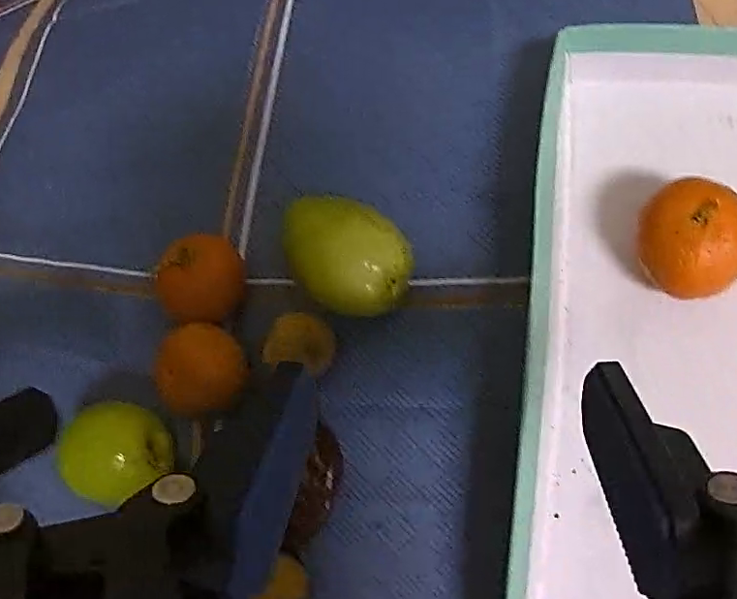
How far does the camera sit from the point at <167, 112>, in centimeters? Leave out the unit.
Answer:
27
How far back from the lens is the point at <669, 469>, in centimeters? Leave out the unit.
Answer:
7
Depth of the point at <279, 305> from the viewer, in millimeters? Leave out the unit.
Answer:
221
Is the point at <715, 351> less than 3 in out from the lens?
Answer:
No.
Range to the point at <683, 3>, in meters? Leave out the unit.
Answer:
0.20
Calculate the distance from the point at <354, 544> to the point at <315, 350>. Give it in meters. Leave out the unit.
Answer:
0.07
